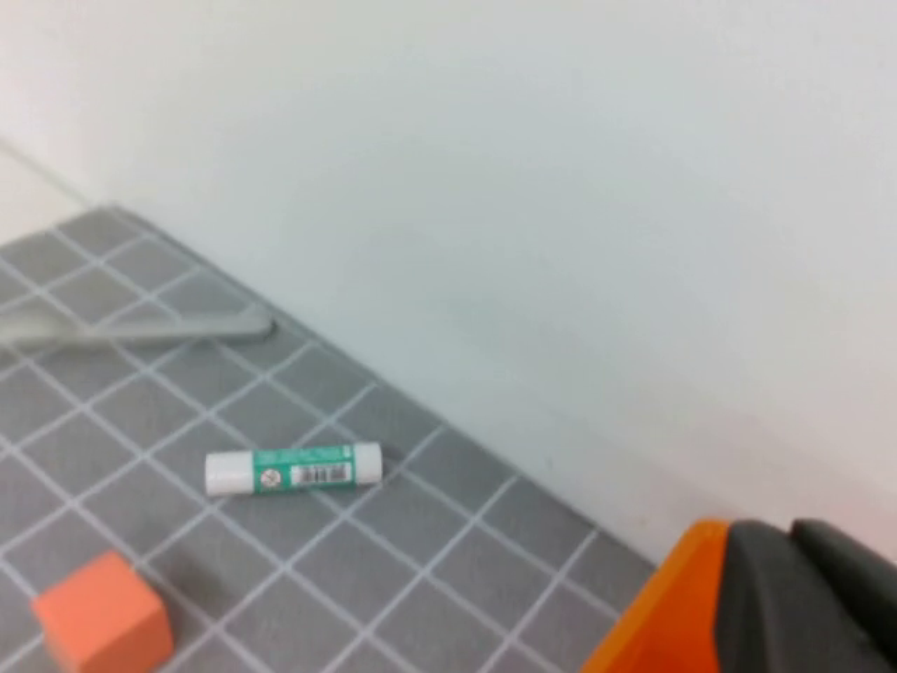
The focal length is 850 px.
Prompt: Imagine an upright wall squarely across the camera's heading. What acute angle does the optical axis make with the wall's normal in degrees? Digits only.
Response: 41

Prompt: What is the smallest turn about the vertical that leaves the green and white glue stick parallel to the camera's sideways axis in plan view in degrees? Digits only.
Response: 10

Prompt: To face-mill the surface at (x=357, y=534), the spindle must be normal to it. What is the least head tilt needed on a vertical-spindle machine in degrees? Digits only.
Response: 0

